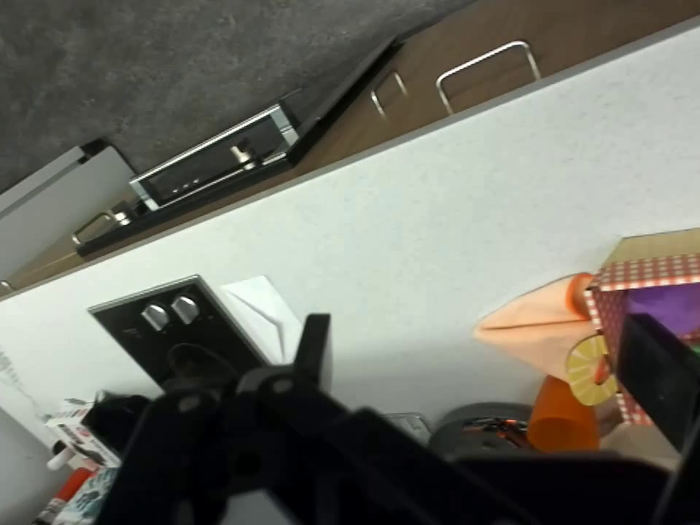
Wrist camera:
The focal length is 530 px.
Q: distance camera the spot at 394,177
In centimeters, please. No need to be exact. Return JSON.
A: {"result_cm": 58}
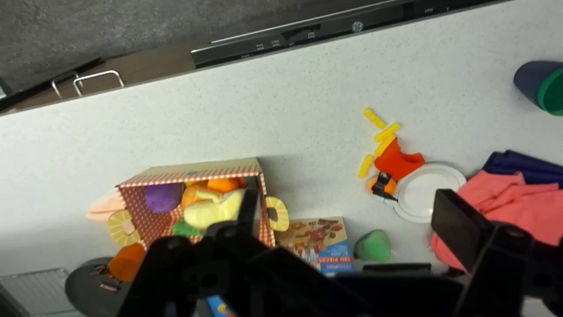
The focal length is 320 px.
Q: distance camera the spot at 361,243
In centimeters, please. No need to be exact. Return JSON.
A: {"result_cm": 74}
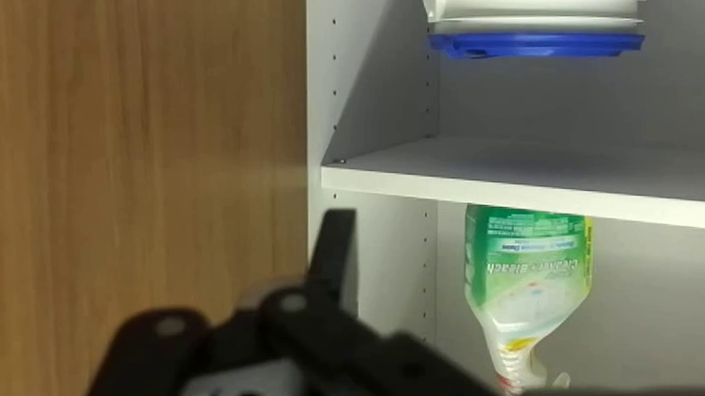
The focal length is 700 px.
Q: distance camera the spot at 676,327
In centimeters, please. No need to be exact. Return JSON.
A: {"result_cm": 74}
